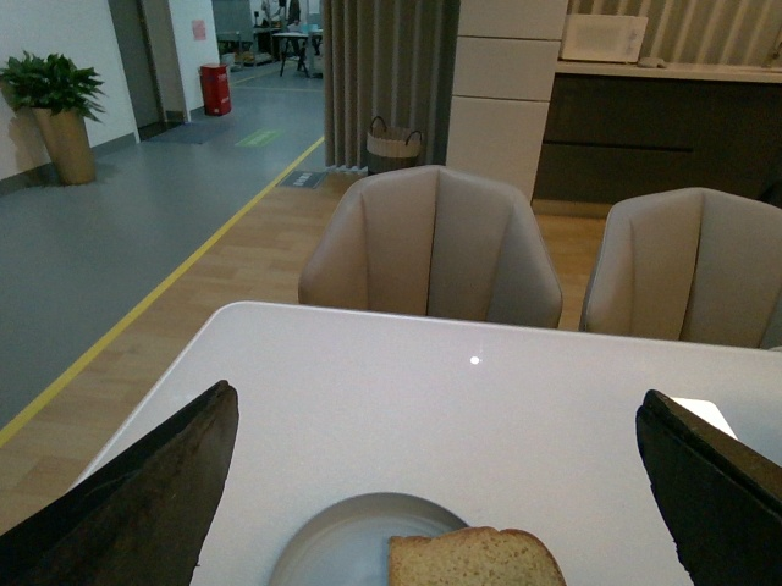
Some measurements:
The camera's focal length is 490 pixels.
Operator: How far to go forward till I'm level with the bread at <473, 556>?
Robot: 166 mm
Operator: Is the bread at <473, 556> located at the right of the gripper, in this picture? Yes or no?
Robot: yes
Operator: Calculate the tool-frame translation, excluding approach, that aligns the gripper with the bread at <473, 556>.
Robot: 61 mm right, 320 mm down
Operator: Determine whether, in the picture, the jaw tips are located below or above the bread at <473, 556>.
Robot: above
